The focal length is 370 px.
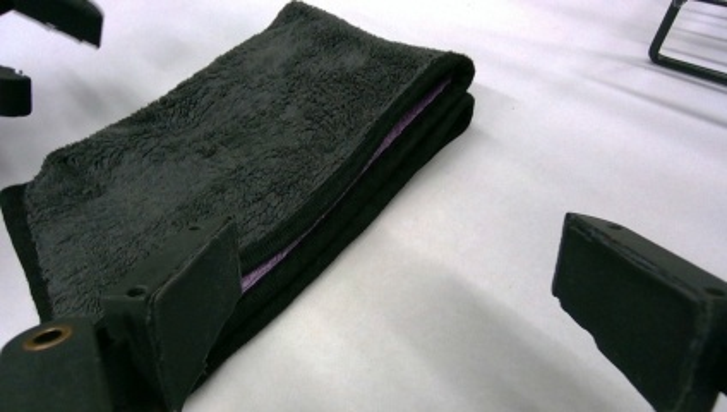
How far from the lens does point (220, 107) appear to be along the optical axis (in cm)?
19.7

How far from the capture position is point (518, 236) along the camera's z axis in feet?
0.486

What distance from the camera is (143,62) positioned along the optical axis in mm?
278

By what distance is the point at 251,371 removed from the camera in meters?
0.137

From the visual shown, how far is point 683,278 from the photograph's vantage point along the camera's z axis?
63 mm

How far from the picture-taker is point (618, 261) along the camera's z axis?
74 mm

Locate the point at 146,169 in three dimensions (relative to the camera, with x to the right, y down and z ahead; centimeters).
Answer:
(-10.6, -1.8, 18.2)

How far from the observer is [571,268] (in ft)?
0.287

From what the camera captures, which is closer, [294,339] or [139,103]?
[294,339]

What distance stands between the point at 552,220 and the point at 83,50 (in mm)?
372

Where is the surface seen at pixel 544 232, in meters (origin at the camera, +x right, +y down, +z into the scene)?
(0.072, 0.011, 0.147)

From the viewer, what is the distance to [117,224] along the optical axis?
0.164 meters

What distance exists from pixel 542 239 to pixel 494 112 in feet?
0.240

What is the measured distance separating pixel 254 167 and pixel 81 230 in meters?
0.083

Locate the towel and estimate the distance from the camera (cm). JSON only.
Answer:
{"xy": [240, 163], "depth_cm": 17.0}

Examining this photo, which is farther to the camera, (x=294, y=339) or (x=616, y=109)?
(x=616, y=109)

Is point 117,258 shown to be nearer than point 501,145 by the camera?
Yes

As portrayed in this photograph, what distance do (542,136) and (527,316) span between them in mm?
87
